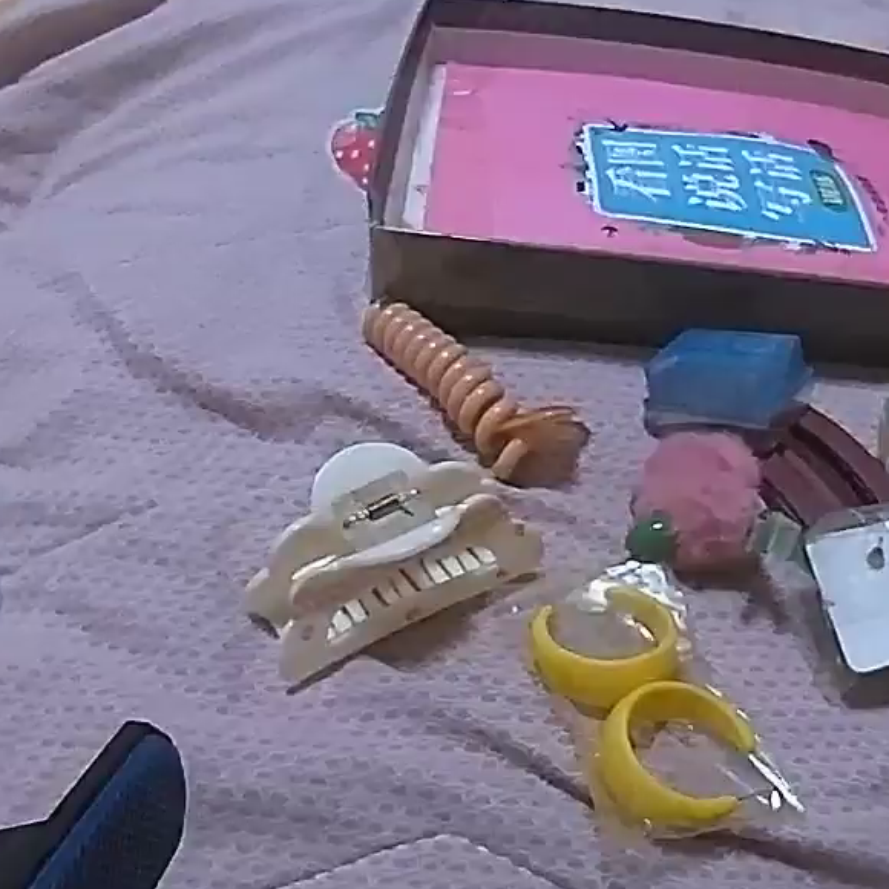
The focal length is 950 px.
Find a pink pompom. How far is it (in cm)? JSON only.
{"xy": [696, 478], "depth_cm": 25.1}
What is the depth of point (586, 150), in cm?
40.6
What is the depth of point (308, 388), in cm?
27.5
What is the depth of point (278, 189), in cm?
35.5
